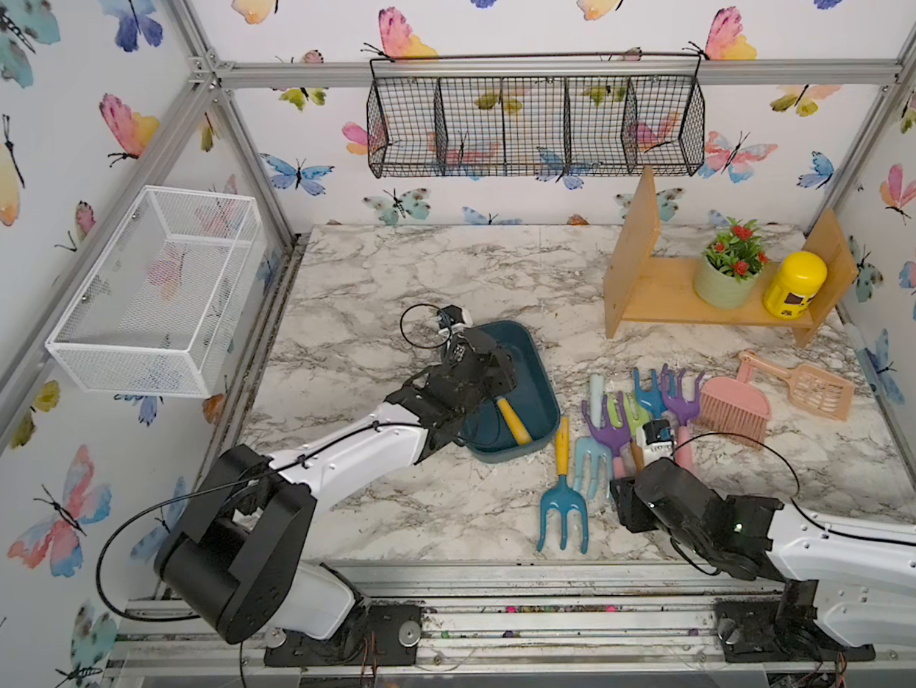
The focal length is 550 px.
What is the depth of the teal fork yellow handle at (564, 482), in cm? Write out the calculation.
Endpoints: (564, 416), (564, 548)
Real size ≈ 19.9 cm
Apparent size = 548 − 416 = 132 px
Depth = focal length × real size / apparent size = 550 × 19.9 / 132 = 82.9 cm
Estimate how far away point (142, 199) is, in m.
0.732
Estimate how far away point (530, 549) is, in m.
0.825
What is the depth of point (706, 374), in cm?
100.5
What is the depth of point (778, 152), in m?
1.114
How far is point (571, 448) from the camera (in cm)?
91.7
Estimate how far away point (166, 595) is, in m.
0.826
